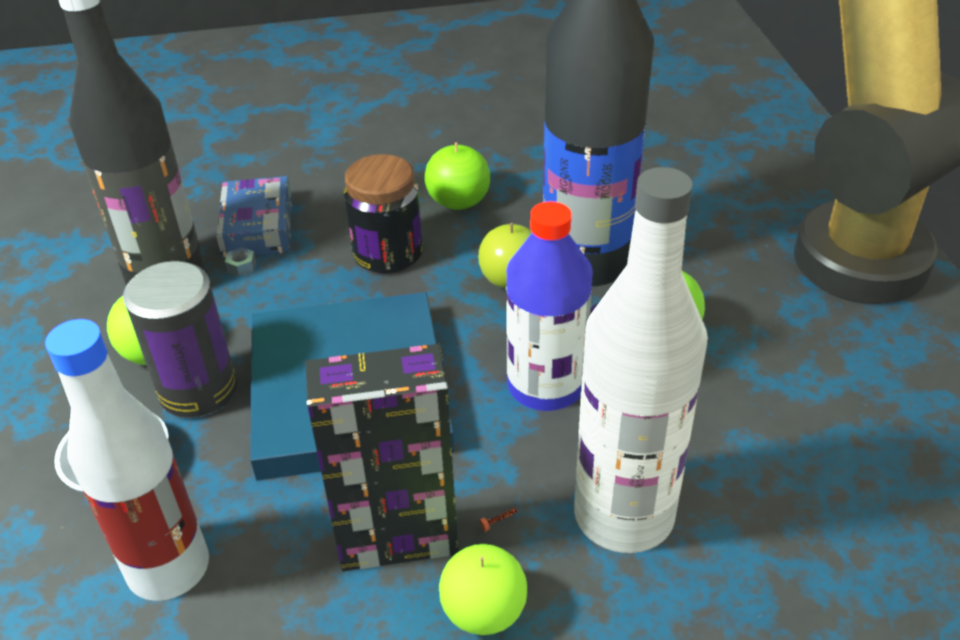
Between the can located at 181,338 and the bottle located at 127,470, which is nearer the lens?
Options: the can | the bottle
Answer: the bottle
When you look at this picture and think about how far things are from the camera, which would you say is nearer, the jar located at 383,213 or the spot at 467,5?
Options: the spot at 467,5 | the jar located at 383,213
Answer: the jar located at 383,213
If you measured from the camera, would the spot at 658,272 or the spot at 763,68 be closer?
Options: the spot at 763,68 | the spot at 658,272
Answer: the spot at 658,272
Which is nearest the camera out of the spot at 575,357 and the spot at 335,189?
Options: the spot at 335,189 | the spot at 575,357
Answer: the spot at 575,357
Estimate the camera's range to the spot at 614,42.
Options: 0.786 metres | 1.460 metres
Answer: 0.786 metres
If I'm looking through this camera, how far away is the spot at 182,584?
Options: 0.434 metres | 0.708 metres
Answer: 0.708 metres
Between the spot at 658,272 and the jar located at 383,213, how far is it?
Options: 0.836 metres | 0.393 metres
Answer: 0.393 metres
